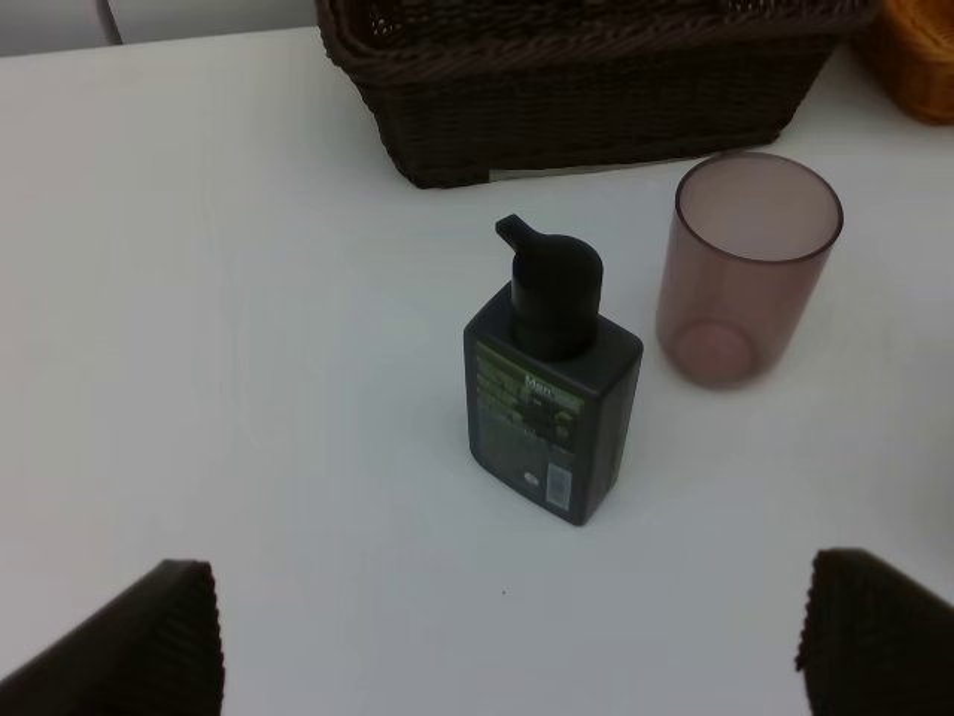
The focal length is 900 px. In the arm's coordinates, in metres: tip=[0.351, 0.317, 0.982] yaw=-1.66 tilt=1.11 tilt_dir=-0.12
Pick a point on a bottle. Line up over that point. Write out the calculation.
Bottle: pixel (552, 369)
Where the gripper would land: below the image
Error right in the image ≈ 0.029 m
Error up in the image ≈ 0.151 m
Image right, in the arm's axes = (cos(yaw), sin(yaw)) = (cos(-1.66), sin(-1.66)) = (-0.089, -0.996)
Image up, in the arm's axes = (-sin(yaw), cos(yaw)) = (0.996, -0.089)
Move = error right * image right + error up * image up = 0.029 * (-0.089, -0.996) + 0.151 * (0.996, -0.089) = (0.148, -0.042) m
Goal = tip + move = (0.351, 0.317) + (0.148, -0.042) = (0.499, 0.275) m
Length of the move = sqrt(0.148^2 + (-0.042)^2) = 0.154 m
Lined up before moving (within 0.02 m)? 0.154 >= 0.02, so no
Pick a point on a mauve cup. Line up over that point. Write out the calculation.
Mauve cup: pixel (756, 223)
Where the gripper would land: below the image
Error right in the image ≈ 0.129 m
Error up in the image ≈ 0.256 m
Image right, in the arm's axes = (cos(yaw), sin(yaw)) = (cos(-1.66), sin(-1.66)) = (-0.089, -0.996)
Image up, in the arm's axes = (-sin(yaw), cos(yaw)) = (0.996, -0.089)
Move = error right * image right + error up * image up = 0.129 * (-0.089, -0.996) + 0.256 * (0.996, -0.089) = (0.243, -0.151) m
Goal = tip + move = (0.351, 0.317) + (0.243, -0.151) = (0.594, 0.166) m
Length of the move = sqrt(0.243^2 + (-0.151)^2) = 0.286 m
Lined up before moving (within 0.02 m)? 0.286 >= 0.02, so no
